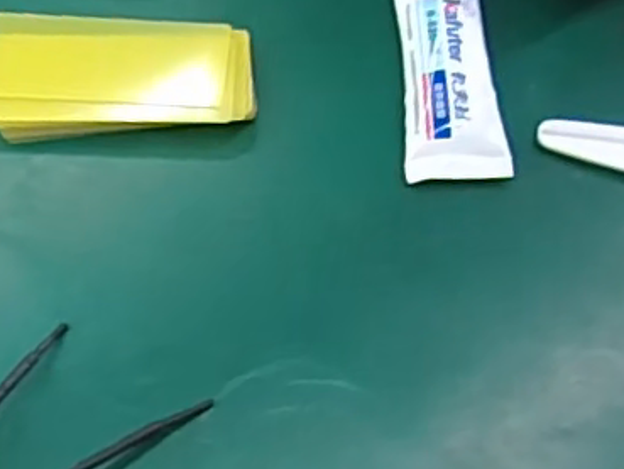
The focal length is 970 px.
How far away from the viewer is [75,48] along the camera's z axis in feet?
1.217

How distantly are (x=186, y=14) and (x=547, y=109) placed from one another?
15.0 centimetres

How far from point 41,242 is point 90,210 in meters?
0.022

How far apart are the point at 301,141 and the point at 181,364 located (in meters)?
0.098

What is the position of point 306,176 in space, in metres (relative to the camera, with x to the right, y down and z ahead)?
(-0.002, -0.022, 0.363)

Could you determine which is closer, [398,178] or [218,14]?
[398,178]

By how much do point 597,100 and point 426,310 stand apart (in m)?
0.110

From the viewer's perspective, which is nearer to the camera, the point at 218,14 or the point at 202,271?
the point at 202,271

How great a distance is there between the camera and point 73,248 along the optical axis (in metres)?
0.349

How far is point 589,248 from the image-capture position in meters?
0.349

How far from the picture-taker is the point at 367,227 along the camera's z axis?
1.153 feet

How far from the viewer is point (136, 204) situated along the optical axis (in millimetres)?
359

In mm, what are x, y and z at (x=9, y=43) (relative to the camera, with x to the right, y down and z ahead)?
(-118, -74, 371)

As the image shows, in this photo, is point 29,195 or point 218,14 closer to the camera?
point 29,195

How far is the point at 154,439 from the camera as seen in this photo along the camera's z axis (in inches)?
12.23

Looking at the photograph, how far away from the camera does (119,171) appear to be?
14.36 inches

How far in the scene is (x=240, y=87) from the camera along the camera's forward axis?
0.367 m

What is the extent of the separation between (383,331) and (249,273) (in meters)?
0.052

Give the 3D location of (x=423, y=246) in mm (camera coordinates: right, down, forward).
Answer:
(40, 4, 351)

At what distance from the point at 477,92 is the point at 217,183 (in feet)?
0.339

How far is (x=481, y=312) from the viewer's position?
0.344m
